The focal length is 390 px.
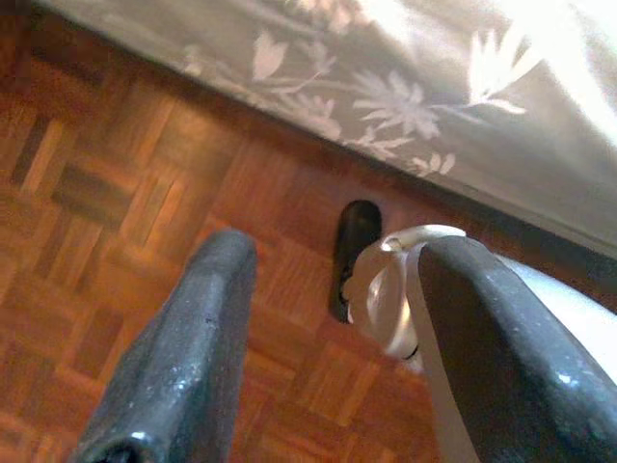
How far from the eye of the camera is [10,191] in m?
0.670

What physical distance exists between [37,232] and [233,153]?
0.378 m

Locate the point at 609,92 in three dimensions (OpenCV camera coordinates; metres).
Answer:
(0.168, -0.079, 0.213)

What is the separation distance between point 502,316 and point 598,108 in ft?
0.722

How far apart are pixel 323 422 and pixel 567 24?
26.99 inches

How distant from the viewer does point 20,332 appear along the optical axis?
694 mm

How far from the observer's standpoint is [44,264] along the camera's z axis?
682mm

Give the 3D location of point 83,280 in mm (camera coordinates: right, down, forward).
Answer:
(-401, 84, 683)

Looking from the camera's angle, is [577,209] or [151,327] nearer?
[151,327]

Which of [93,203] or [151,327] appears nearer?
[151,327]

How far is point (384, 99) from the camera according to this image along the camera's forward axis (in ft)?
0.916

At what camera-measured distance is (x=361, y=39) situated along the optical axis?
0.762ft

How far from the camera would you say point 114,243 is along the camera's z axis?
26.56 inches

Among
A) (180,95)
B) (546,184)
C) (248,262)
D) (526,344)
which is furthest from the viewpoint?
(180,95)

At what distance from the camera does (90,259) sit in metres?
0.679

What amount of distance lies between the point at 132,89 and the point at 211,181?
0.664 feet

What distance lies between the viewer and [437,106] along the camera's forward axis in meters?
0.259

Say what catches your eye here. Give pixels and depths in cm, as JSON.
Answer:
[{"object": "sheet", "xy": [405, 87], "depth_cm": 25.6}, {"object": "wooden parquet floor", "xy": [107, 193], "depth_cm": 66.6}]
